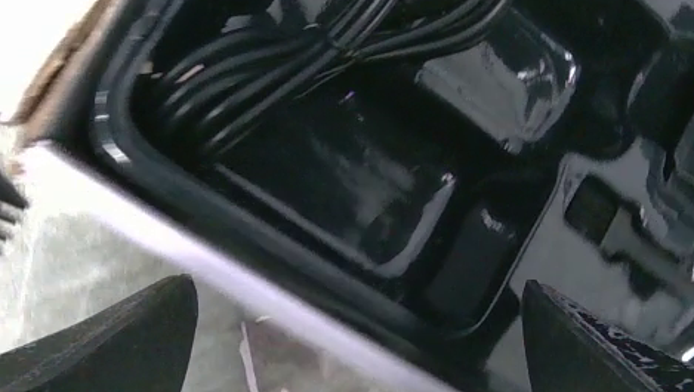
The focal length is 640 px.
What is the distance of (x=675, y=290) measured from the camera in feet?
0.48

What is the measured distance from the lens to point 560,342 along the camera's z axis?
0.372 feet

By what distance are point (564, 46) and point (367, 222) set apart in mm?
63

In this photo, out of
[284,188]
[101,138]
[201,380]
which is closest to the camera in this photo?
[101,138]

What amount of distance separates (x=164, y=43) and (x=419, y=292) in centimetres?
7.1

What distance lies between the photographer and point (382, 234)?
0.14 metres

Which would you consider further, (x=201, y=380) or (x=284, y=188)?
(x=201, y=380)

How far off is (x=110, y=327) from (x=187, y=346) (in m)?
0.04

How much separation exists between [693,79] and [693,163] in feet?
0.07

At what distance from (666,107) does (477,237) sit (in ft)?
0.19

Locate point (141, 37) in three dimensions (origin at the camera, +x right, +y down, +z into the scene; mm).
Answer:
(-36, -27, 114)

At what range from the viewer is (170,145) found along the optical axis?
0.399 feet

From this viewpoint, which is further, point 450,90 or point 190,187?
point 450,90

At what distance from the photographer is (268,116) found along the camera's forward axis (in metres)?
0.13

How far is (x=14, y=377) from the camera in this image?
0.09 meters

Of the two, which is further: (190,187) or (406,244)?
(406,244)

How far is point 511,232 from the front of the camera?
5.62 inches

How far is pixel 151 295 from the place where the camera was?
0.13 metres

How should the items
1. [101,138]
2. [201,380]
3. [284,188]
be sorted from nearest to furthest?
[101,138], [284,188], [201,380]

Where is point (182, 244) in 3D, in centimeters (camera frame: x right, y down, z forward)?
(-2.9, 0.9, 11.6)

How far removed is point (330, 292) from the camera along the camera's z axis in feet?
0.41

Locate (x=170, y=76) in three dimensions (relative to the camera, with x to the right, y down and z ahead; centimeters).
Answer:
(-3.2, -2.2, 11.9)

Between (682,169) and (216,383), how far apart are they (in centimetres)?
13.8
